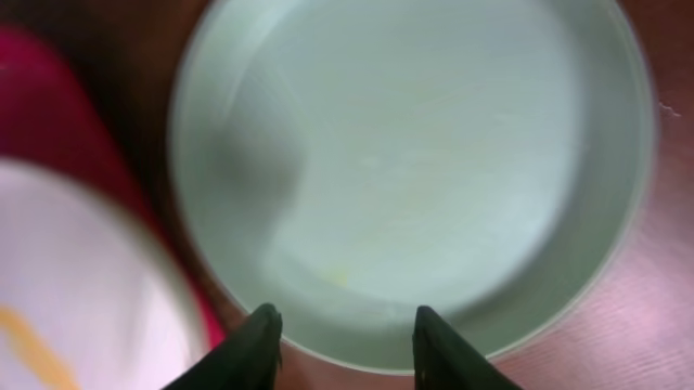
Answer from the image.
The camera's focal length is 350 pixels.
> How far from the camera would you say the point at (350, 82) is?
a: 8.3 cm
b: 15.7 cm
b
> How far from the camera would you say the mint plate @ (434, 163) is?
a: 15.8 cm
b: 23.4 cm
a
> How far from the camera would you say the point at (380, 139) is?
a: 15.9 cm
b: 4.0 cm
c: 7.9 cm
d: 2.0 cm
a
